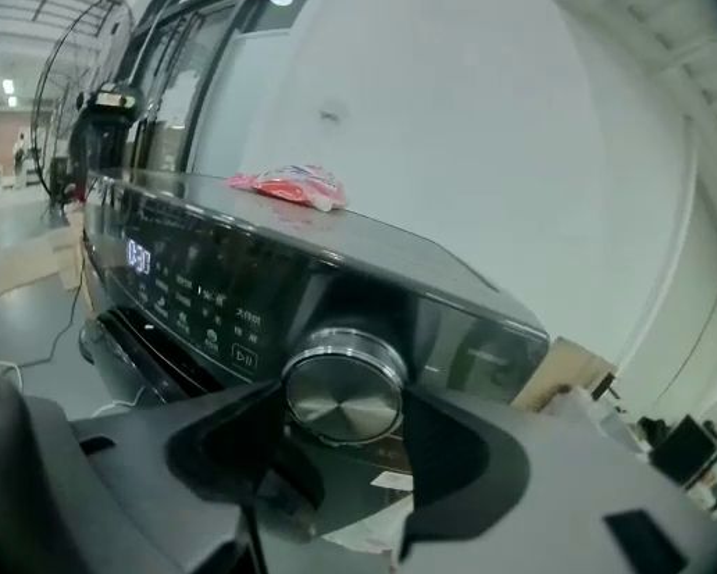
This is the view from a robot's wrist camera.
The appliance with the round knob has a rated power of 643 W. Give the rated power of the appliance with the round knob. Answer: 643 W
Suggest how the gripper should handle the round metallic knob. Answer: Grip its rim and turn gently
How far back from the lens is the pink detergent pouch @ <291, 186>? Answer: 29.6 cm from the camera.
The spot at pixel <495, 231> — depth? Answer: I'd estimate 72.3 cm.
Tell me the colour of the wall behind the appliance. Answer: The wall behind the appliance is white.
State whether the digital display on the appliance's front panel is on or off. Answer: On
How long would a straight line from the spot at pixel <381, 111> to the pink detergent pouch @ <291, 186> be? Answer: About 67.4 cm, straight-line.
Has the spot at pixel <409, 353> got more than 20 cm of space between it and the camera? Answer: no
